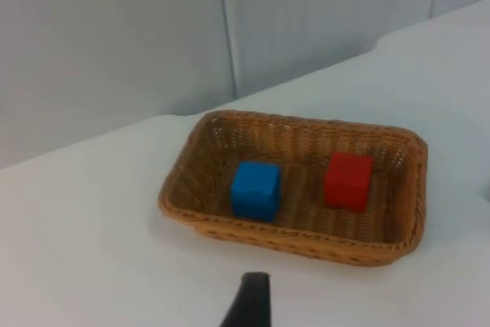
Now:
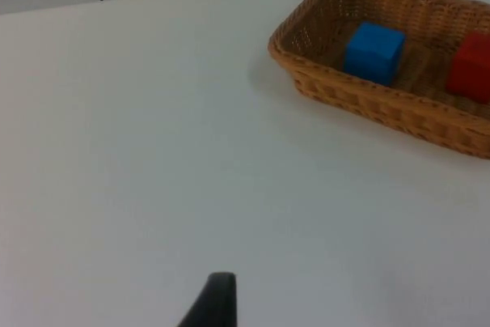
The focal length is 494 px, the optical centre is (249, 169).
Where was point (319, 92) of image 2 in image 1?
[216, 233]
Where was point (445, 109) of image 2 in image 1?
[327, 239]
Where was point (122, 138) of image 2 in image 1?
out of view
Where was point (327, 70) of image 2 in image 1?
[217, 219]
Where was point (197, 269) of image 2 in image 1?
out of view
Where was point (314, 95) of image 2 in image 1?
[212, 236]
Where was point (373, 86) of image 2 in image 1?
[261, 227]
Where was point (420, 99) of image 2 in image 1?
[304, 233]
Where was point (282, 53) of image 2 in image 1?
[172, 210]
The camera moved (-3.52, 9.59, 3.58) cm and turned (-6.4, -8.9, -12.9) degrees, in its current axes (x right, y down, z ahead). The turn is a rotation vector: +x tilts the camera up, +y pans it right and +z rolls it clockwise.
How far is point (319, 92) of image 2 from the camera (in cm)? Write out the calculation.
Match in image 1: (216, 233)
Lens distortion: small
Without the rotation = (216, 233) rotated by (6.4, 8.9, 12.9) degrees = (285, 178)
Disparity in y = 178 - 92 = 86 px
Pixels from centre = 178 - 169 = 9 px
Depth = (focal length · move down - pixels from centre · move ahead) / disparity = (494 · 9.59 - 9 · 3.58) / 86 = (4737.46 - 32.22) / 86 = 4705.24 / 86 = 54.7 cm
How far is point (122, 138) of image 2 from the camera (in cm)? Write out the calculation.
Match in image 1: out of view, so can't triangulate
Depth ≈ 54.4 cm
